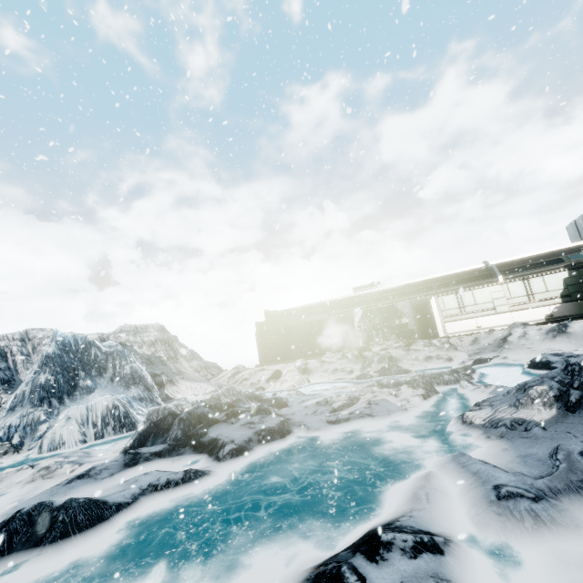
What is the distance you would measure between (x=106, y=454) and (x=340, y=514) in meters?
7.41

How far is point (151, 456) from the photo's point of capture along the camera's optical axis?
700cm

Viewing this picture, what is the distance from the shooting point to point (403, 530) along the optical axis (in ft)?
9.46

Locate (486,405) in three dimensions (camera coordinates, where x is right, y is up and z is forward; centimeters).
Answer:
(424, -248, 633)

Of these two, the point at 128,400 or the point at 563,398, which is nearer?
the point at 563,398

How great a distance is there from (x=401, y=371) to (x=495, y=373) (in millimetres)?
3631

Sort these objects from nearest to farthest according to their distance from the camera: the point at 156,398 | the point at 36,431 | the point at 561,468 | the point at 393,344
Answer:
the point at 561,468, the point at 36,431, the point at 156,398, the point at 393,344

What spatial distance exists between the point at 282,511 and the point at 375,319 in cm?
2445

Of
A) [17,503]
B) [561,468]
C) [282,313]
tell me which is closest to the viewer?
[561,468]

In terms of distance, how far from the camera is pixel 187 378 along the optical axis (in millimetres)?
19609

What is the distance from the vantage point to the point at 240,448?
21.0 feet

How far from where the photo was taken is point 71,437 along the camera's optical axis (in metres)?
10.0

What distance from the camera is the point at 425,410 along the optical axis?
7582 millimetres

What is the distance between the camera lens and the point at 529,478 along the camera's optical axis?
355cm

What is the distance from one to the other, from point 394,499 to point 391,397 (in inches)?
195

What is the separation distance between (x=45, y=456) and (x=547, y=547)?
12.8 metres

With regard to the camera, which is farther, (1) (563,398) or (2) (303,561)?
(1) (563,398)

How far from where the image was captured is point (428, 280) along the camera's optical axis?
72.5 feet

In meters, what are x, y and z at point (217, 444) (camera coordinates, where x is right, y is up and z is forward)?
(-1.72, -3.55, 6.74)

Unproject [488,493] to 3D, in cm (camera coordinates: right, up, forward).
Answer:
(233, -238, 344)

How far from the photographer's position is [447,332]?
18812 millimetres

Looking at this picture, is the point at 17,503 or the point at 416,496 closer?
the point at 416,496

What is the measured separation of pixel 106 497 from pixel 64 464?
3507mm
